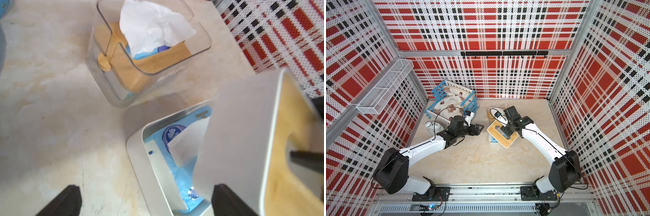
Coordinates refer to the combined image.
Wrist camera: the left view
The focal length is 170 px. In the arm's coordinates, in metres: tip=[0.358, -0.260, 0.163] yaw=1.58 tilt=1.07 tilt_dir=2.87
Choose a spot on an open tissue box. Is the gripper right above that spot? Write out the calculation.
Open tissue box: pixel (143, 166)
Spot straight below the gripper: (92, 201)
Error right in the picture ~ 0.054 m
Error up in the picture ~ 0.038 m
Picture right, in the arm's axes = (cos(yaw), sin(yaw)) = (cos(1.58), sin(1.58)) = (-0.009, 1.000)
Picture up, in the arm's axes = (-sin(yaw), cos(yaw)) = (-1.000, -0.009)
Move = error right * picture right + error up * picture up = 0.054 * (-0.009, 1.000) + 0.038 * (-1.000, -0.009) = (-0.038, 0.054) m
New position = tip + move = (0.358, -0.260) + (-0.038, 0.054) = (0.320, -0.206) m
Length of the move = sqrt((-0.038)**2 + 0.054**2) = 0.066 m
Lined up (within 0.02 m)? 0.066 >= 0.02, so no
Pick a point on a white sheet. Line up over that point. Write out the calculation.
White sheet: pixel (152, 24)
Spot straight below the gripper: (92, 201)
Error right in the picture ~ 0.037 m
Error up in the picture ~ 0.228 m
Picture right, in the arm's axes = (cos(yaw), sin(yaw)) = (cos(1.58), sin(1.58)) = (-0.009, 1.000)
Picture up, in the arm's axes = (-sin(yaw), cos(yaw)) = (-1.000, -0.009)
Move = error right * picture right + error up * picture up = 0.037 * (-0.009, 1.000) + 0.228 * (-1.000, -0.009) = (-0.228, 0.035) m
New position = tip + move = (0.358, -0.260) + (-0.228, 0.035) = (0.130, -0.225) m
Length of the move = sqrt((-0.228)**2 + 0.035**2) = 0.231 m
Lined up already (within 0.02 m)? 0.231 >= 0.02, so no
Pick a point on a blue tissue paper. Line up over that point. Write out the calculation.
Blue tissue paper: pixel (185, 180)
Spot straight below the gripper: (92, 201)
Error right in the picture ~ 0.100 m
Error up in the picture ~ 0.021 m
Picture right, in the arm's axes = (cos(yaw), sin(yaw)) = (cos(1.58), sin(1.58)) = (-0.009, 1.000)
Picture up, in the arm's axes = (-sin(yaw), cos(yaw)) = (-1.000, -0.009)
Move = error right * picture right + error up * picture up = 0.100 * (-0.009, 1.000) + 0.021 * (-1.000, -0.009) = (-0.022, 0.100) m
New position = tip + move = (0.358, -0.260) + (-0.022, 0.100) = (0.336, -0.160) m
Length of the move = sqrt((-0.022)**2 + 0.100**2) = 0.102 m
Lined up already (within 0.02 m)? 0.102 >= 0.02, so no
